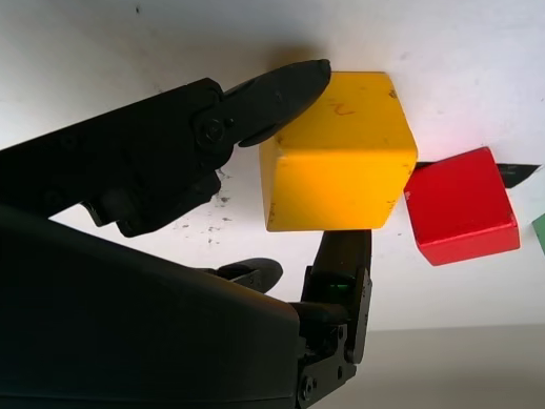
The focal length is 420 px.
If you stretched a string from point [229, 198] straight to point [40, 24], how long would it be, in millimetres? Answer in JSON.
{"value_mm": 141}

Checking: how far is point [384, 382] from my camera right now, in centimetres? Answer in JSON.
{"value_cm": 104.4}

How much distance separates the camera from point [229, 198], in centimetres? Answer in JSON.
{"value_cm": 25.4}

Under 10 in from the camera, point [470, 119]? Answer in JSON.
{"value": true}

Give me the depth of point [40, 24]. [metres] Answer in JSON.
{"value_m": 0.136}

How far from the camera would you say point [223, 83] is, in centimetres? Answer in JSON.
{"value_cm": 16.7}

